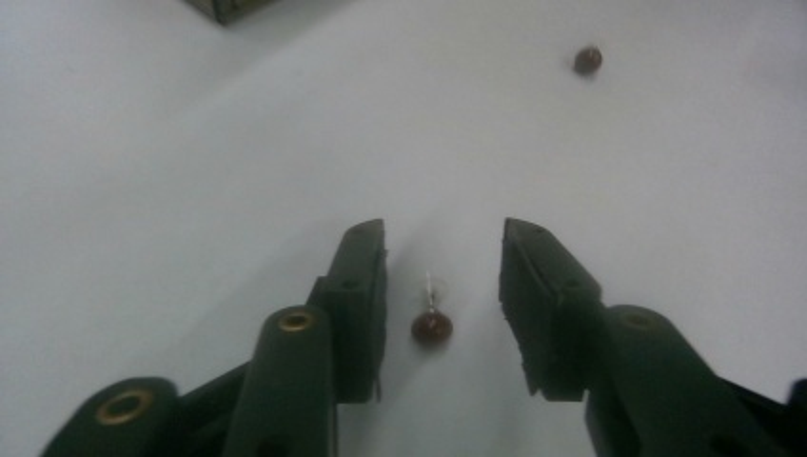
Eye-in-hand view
(1) Set the gripper width for the small dark red bead at pixel (433, 328): how wide is it?
Solution: 1.1 cm
(2) Estimate how far from the lens the small dark red bead at pixel (433, 328) is.
(a) 5.1 cm
(b) 7.5 cm
(c) 3.5 cm
(d) 11.1 cm
Solution: d
